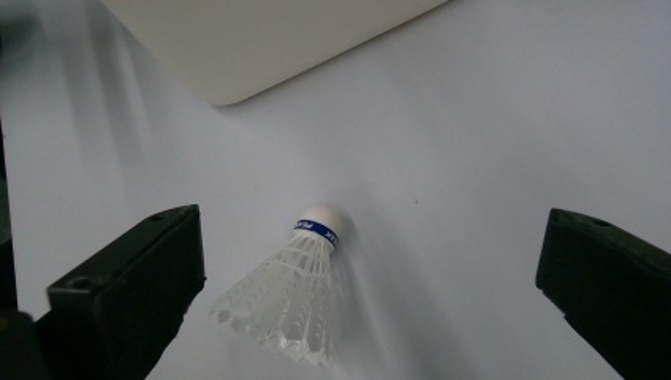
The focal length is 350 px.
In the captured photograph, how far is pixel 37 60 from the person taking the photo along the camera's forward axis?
30.3 cm

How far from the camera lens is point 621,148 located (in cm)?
20.2

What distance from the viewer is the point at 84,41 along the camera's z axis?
0.30 m

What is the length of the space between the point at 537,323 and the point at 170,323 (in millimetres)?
177

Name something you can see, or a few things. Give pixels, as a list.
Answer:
- shuttlecock [296, 292]

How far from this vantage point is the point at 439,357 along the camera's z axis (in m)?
0.18

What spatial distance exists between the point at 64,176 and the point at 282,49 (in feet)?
0.62

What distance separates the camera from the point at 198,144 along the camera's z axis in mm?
248

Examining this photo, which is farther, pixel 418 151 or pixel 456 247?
pixel 418 151

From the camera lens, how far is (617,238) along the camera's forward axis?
66mm

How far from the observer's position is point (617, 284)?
0.06 meters

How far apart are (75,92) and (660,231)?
1.364 ft

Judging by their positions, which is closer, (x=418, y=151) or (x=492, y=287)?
(x=492, y=287)

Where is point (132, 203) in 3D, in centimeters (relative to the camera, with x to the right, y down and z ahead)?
(-14.1, 1.0, 23.9)

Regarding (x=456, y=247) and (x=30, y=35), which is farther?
(x=30, y=35)

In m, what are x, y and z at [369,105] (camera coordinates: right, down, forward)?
(0.024, -0.059, 0.239)

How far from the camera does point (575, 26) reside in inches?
9.35

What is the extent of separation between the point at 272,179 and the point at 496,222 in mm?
140
